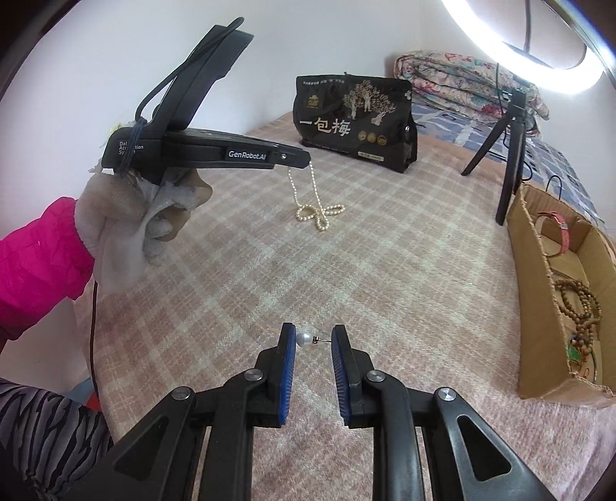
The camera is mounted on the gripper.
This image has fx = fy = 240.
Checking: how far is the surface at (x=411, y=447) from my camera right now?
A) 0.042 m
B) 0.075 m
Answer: A)
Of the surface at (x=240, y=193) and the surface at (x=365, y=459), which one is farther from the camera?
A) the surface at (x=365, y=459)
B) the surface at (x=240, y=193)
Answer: B)
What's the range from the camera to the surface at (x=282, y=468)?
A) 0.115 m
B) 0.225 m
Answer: A)
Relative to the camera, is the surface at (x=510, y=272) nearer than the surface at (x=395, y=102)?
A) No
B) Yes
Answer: B)
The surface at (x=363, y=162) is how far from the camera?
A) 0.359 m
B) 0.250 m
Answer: A)
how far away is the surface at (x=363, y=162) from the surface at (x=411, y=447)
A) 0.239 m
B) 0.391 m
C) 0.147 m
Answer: B)
